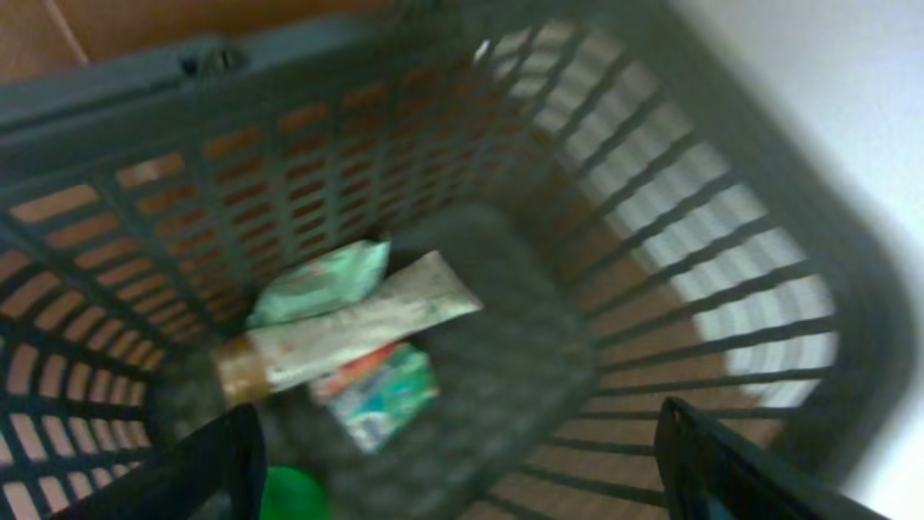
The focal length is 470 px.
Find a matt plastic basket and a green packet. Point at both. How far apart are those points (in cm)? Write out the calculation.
Matt plastic basket: pixel (534, 132), depth ≈ 39.2 cm
Green packet: pixel (335, 280), depth ≈ 36.5 cm
Gap across the image ≈ 20.1 cm
Depth gap = 39.2 − 36.5 = 2.7 cm
Straight-line distance = √(gap across the image² + depth gap²) = √(20.1² + 2.7²) = 20.3 cm
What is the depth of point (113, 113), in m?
0.18
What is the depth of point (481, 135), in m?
0.38
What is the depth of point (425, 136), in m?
0.33
